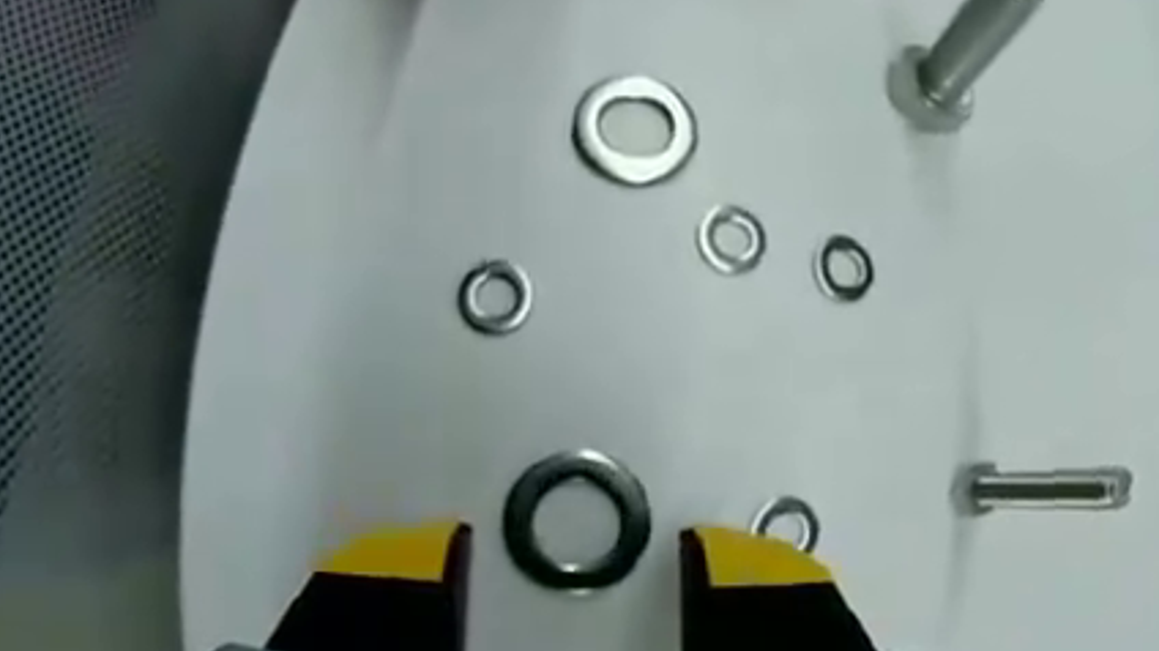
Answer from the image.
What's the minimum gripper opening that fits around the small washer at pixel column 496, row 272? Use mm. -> 18 millimeters
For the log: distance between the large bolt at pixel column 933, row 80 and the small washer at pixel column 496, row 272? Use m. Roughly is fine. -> 0.15 meters
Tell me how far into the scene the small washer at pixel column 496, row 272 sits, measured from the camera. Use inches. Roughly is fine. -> 6 inches
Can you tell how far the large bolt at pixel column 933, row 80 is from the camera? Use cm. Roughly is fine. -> 15 centimeters
